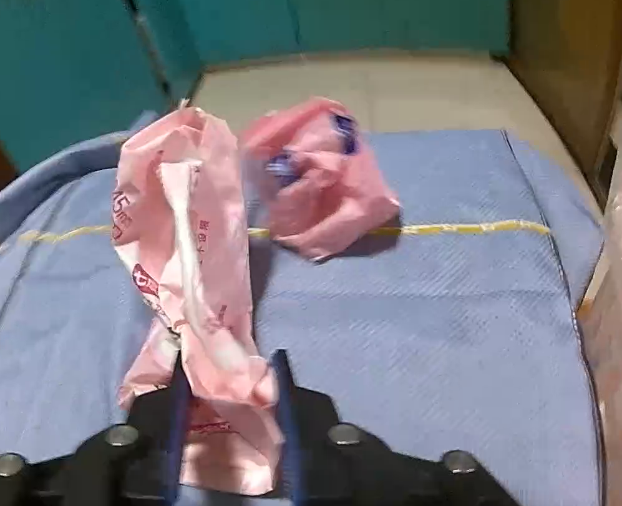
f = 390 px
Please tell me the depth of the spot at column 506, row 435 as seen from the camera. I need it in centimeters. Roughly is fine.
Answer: It's about 12cm away.
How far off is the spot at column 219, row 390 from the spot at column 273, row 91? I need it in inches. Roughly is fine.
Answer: Roughly 53in.
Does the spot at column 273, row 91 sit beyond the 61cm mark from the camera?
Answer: Yes
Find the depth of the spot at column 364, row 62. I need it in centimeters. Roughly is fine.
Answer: Somewhere near 138cm.
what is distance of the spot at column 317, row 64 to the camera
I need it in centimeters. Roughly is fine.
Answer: Maybe 141cm.
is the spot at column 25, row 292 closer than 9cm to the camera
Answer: No
